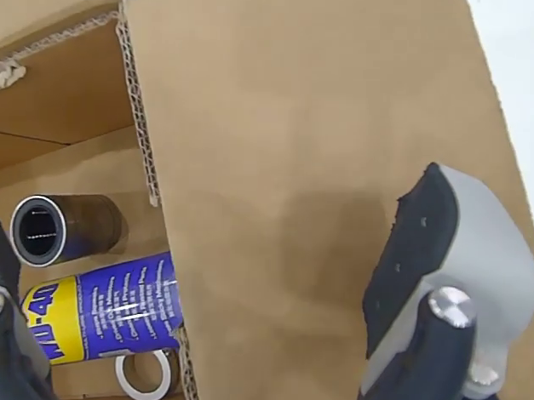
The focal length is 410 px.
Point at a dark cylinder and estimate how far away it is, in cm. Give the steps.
Pixel: (60, 227)
Edges: (67, 195), (68, 261)
Size in the image = sqrt((68 - 67)^2 + (261 - 195)^2) = 66 px
Physical size ≈ 4.7 cm
Distance from the camera = focal length * physical size / size in the image = 410 * 4.7 / 66 = 29.2 cm
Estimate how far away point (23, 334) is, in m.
0.084
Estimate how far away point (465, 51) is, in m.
0.133
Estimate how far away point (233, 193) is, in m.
0.155
